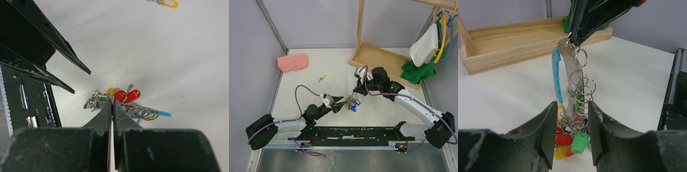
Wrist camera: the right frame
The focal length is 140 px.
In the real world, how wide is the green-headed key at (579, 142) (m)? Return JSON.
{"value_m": 0.022}
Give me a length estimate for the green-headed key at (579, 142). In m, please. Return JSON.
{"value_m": 0.032}
